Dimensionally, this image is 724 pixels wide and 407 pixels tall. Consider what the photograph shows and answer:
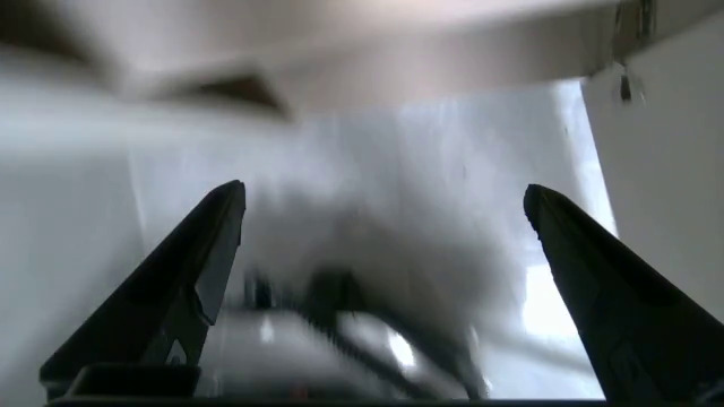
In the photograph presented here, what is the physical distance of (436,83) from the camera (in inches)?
19.62

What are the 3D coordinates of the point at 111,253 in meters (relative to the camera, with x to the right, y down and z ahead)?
(-0.495, 0.104, 0.734)

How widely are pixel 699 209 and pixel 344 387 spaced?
41.9 centimetres

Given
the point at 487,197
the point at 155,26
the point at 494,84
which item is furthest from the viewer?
the point at 487,197

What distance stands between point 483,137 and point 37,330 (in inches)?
31.25

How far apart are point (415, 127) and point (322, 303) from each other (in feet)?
1.074

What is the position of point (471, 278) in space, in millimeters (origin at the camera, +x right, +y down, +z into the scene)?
(193, 135, 649)

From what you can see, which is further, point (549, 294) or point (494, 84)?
point (549, 294)

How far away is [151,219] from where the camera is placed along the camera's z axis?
2.589ft

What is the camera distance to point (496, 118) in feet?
1.946

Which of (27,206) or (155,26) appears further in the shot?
(27,206)

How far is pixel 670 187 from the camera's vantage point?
32.0cm

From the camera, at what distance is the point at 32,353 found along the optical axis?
1.960 feet

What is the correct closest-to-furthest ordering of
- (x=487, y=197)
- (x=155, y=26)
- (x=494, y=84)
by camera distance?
(x=155, y=26)
(x=494, y=84)
(x=487, y=197)

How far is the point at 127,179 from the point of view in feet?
2.520

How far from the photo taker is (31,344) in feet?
1.953

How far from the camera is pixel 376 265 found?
68.7cm

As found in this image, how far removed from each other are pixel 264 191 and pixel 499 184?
424 mm

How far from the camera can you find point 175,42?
269mm

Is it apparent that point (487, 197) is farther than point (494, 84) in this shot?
Yes

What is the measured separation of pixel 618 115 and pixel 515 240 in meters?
0.281

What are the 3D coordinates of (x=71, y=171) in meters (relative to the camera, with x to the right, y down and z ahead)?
(-0.515, -0.054, 0.658)

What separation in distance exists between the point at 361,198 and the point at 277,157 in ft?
0.573
